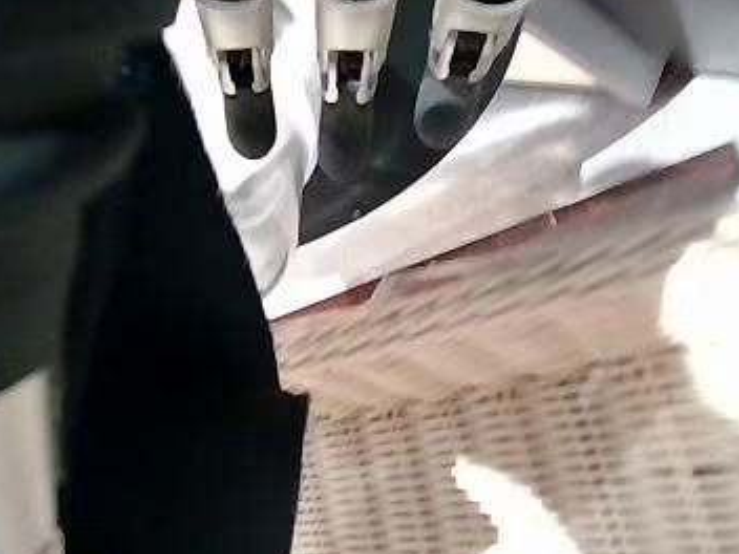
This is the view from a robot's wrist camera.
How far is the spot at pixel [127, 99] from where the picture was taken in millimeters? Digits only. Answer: 61
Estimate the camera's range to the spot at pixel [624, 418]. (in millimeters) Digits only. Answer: 265
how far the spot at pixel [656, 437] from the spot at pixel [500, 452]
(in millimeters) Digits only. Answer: 55
